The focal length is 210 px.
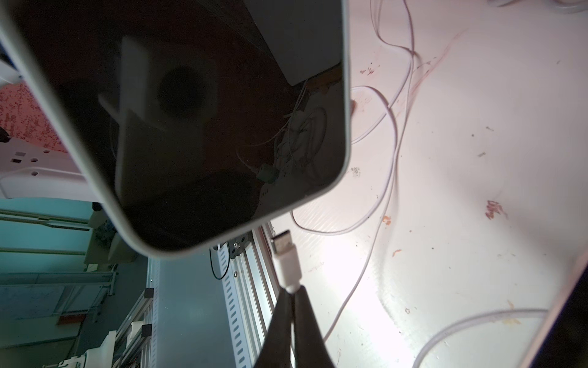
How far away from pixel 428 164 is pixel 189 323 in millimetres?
562

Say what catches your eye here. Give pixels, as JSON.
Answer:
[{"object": "grey-cased phone", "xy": [190, 111]}, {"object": "white charging cable", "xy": [288, 267]}]

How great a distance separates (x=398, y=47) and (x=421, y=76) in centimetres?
6.8

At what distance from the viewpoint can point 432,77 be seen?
0.824ft

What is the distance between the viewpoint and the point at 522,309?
0.510 ft

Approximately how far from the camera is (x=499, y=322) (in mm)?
161

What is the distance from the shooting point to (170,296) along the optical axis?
0.587 meters

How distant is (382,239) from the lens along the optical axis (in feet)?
0.779

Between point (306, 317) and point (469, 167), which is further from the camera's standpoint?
point (469, 167)

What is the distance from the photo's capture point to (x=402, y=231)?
226mm

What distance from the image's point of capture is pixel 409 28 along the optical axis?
0.959ft

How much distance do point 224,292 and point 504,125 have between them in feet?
1.562

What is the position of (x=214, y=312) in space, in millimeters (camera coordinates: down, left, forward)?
(251, 153, 419)

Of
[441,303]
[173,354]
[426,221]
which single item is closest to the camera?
[441,303]

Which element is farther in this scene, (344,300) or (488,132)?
(344,300)

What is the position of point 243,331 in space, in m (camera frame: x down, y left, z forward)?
(0.238, 0.079, 0.350)

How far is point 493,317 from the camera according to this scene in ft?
0.539

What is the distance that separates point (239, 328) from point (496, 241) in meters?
0.375
